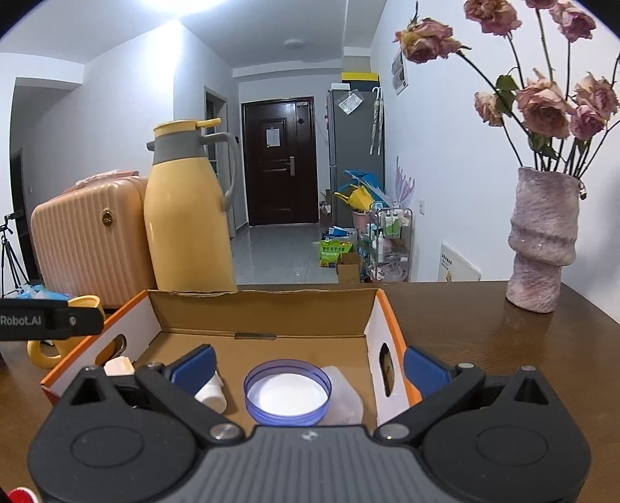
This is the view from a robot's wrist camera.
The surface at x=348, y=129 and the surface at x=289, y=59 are 2.08 meters apart.
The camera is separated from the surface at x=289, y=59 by 3.40 meters.
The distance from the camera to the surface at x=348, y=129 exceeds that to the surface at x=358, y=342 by 2.24 meters.
